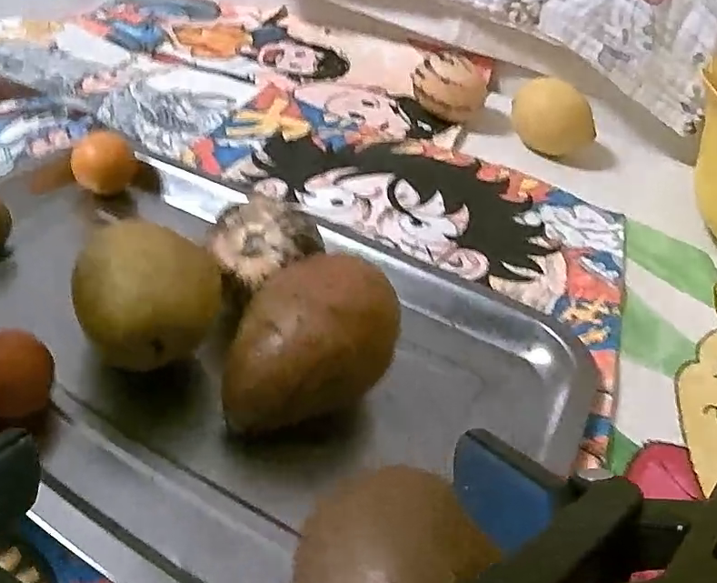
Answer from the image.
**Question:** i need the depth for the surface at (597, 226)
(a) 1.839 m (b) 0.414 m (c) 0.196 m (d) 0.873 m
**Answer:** (b)

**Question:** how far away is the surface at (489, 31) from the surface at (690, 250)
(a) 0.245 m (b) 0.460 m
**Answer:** (a)

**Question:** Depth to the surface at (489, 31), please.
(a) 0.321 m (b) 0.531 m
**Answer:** (b)

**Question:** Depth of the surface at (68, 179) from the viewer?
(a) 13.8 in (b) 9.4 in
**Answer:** (a)

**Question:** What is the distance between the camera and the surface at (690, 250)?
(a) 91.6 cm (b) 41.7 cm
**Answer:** (b)

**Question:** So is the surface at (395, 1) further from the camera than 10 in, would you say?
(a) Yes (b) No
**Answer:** (a)

